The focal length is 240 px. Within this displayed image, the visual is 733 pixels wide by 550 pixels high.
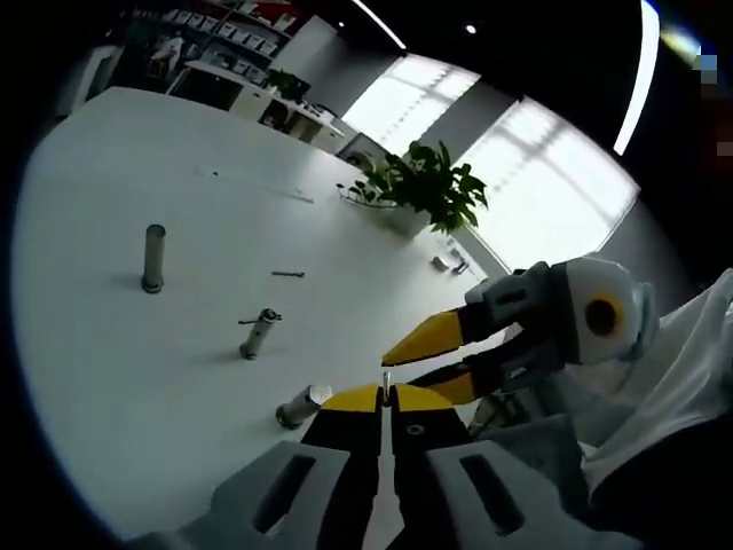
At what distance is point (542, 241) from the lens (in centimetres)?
201.1

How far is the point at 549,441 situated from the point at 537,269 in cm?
25.6

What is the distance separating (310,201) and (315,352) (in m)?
0.410

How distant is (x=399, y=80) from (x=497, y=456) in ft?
14.717

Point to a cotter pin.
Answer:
(386,382)

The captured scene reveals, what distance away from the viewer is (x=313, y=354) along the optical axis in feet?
0.839

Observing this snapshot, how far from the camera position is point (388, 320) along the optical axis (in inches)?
16.21

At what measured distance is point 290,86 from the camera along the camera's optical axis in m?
2.441

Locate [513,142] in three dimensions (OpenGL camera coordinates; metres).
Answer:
(1.454, 1.529, -2.092)

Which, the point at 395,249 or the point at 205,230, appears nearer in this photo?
the point at 205,230

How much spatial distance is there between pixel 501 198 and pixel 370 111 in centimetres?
263.5

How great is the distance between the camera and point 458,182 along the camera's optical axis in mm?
813

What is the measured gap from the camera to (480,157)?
7.595ft

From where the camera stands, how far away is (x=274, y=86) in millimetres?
2103

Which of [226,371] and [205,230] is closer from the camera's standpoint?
[226,371]

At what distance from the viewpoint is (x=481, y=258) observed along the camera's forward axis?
7.607 ft

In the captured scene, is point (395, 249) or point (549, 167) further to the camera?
point (549, 167)

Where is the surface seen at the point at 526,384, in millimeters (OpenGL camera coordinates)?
(97, -70, -132)
